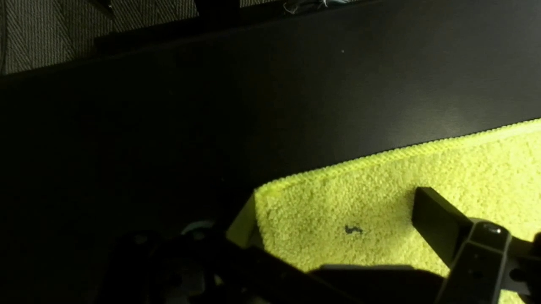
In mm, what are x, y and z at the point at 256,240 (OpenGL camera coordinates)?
(-8, -43, -154)

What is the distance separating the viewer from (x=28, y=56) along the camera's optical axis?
2.528 feet

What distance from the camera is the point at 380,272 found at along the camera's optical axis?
94 millimetres

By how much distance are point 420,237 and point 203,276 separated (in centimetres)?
11.2

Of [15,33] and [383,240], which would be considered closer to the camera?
[383,240]

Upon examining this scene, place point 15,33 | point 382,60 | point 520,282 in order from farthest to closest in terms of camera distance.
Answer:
point 15,33 → point 382,60 → point 520,282

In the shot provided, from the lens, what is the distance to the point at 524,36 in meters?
0.157

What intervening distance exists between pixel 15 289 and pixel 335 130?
0.166 meters

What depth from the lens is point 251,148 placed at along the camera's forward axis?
5.69 inches

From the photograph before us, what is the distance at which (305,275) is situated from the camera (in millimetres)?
83

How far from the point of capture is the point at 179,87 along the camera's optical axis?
0.447 ft

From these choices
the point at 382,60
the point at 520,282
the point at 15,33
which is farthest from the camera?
the point at 15,33

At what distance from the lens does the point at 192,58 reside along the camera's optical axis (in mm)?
135

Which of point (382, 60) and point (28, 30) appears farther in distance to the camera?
point (28, 30)

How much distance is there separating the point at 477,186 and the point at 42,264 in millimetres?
213

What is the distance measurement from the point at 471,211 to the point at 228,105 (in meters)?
0.135

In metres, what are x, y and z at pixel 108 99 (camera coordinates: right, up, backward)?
(-0.070, 0.023, -0.133)

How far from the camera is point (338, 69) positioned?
0.145m

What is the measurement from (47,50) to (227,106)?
86.3 centimetres

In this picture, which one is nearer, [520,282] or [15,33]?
[520,282]

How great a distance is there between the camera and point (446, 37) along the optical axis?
0.151 m

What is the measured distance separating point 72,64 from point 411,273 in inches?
5.86

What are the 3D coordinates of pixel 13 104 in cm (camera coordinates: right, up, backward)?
(-10.7, 2.0, -12.9)
